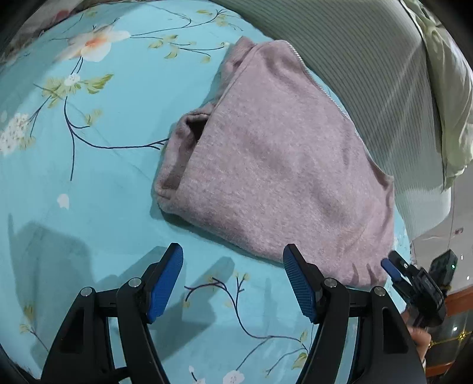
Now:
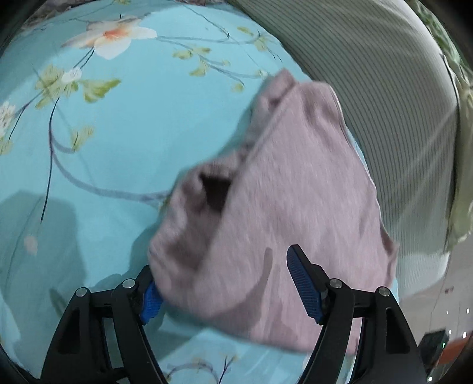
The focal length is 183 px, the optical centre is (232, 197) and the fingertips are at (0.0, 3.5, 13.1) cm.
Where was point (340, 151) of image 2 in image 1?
[308, 94]
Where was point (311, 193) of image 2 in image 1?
[281, 126]
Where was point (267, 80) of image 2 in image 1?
[229, 48]
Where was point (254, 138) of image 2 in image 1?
[222, 92]
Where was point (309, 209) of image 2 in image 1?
[281, 137]
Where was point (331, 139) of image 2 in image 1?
[297, 84]
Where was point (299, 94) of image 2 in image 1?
[258, 53]
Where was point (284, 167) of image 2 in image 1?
[250, 107]
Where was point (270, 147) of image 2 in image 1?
[234, 94]
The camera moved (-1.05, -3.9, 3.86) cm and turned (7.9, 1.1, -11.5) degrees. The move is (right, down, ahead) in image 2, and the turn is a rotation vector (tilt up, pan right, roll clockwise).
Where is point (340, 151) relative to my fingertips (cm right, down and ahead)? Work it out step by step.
Same point in image 1: (308, 94)
Lens distortion: too large to triangulate
Depth ≈ 21.0 cm
Right of the camera ≈ 14.5 cm
Down from the camera ≈ -6.2 cm
Offset = (right, down, depth) − fingertips = (14.5, -6.2, 21.0) − (0.0, 3.5, 13.1) = (14.5, -9.7, 7.9) cm
Between the fingers? no
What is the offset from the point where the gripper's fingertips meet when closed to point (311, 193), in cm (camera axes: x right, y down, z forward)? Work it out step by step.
Same point in image 1: (281, 126)
Lens distortion: too large to triangulate
Depth ≈ 16.2 cm
Right of the camera ≈ 7.4 cm
Down from the camera ≈ -0.4 cm
Offset = (right, down, depth) − fingertips = (7.4, -0.4, 16.2) − (0.0, 3.5, 13.1) = (7.4, -3.9, 3.1) cm
Between the fingers? no
